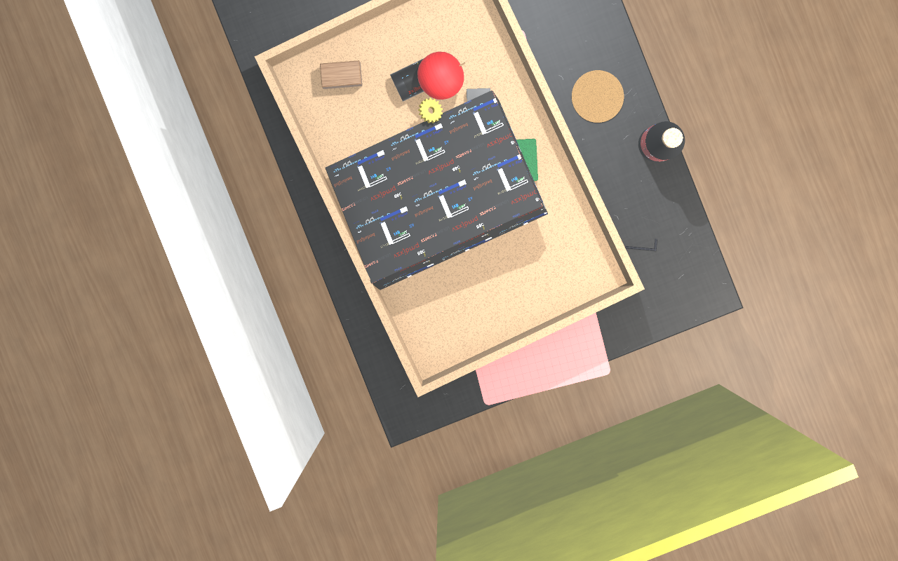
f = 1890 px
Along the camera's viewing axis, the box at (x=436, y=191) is 3.0 meters out.
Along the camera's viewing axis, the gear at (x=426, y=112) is 3.0 meters out.
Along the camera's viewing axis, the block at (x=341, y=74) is 3.1 meters out.
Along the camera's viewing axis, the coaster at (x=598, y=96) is 3.1 meters out.
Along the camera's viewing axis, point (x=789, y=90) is 4.0 meters out.
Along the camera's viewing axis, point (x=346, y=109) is 3.1 meters out.
